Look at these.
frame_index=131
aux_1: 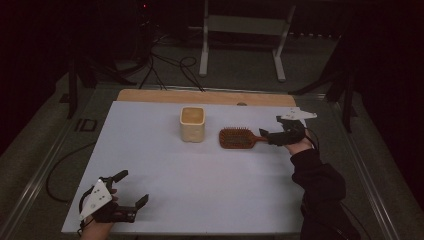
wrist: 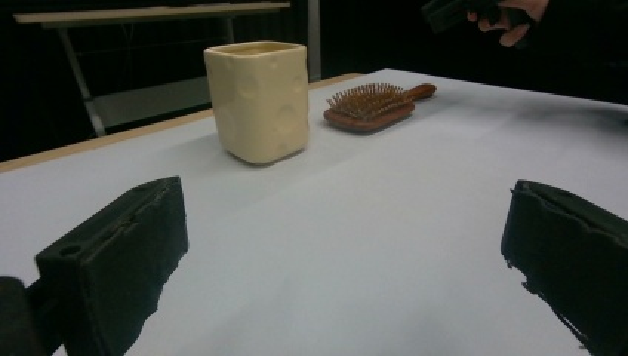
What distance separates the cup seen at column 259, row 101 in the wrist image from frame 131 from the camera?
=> 0.299 meters
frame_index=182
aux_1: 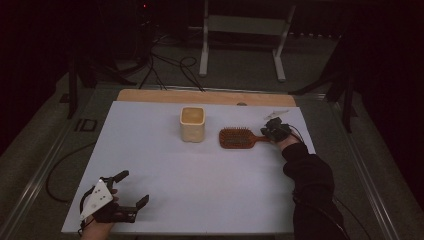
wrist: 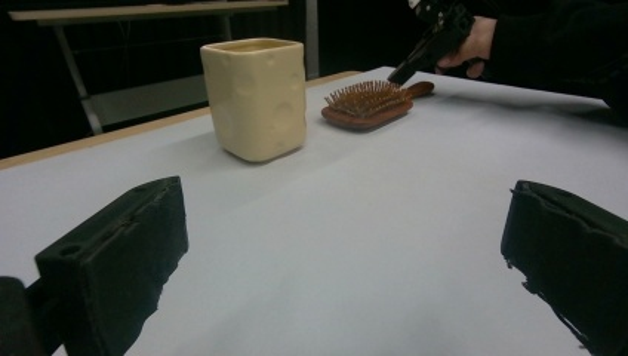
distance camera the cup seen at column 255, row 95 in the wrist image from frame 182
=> 0.295 meters
